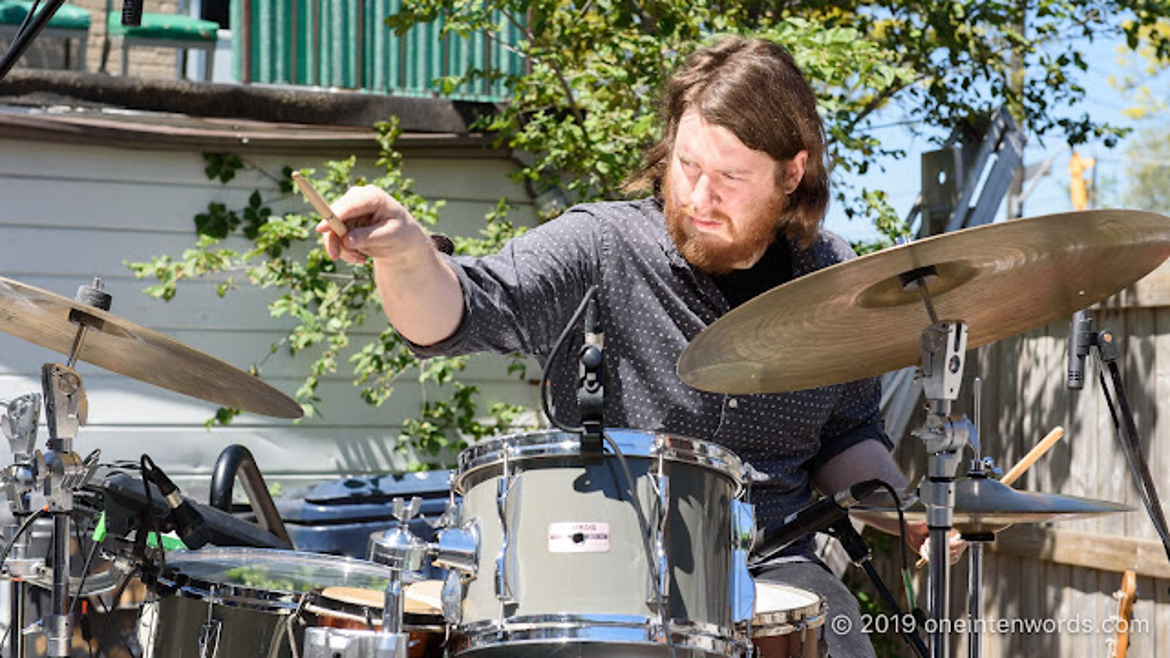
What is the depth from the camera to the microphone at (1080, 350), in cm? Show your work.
Opposite edges: (1086, 309), (1072, 390)
Actual size parallel to the image plane ≈ 18.0 cm
Size in the image = sqrt((1086 - 1072)^2 + (390 - 309)^2) = 82 px
Focal length ≈ 1320 px
Distance from the camera = focal length * actual size / size in the image = 1320 * 18.0 / 82 = 289.8 cm
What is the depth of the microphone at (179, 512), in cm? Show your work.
Opposite edges: (155, 466), (202, 547)
Actual size parallel to the image plane ≈ 20.1 cm
Size in the image = sqrt((202 - 155)^2 + (547 - 466)^2) = 94 px
Distance from the camera = focal length * actual size / size in the image = 1320 * 20.1 / 94 = 282.3 cm
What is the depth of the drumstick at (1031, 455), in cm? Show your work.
Opposite edges: (1004, 484), (1063, 427)
Actual size parallel to the image plane ≈ 17.7 cm
Size in the image = sqrt((1063 - 1004)^2 + (484 - 427)^2) = 82 px
Distance from the camera = focal length * actual size / size in the image = 1320 * 17.7 / 82 = 284.9 cm
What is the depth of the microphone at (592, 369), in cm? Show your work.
Opposite edges: (592, 287), (591, 451)
Actual size parallel to the image plane ≈ 24.7 cm
Size in the image = sqrt((592 - 591)^2 + (451 - 287)^2) = 164 px
Distance from the camera = focal length * actual size / size in the image = 1320 * 24.7 / 164 = 198.8 cm
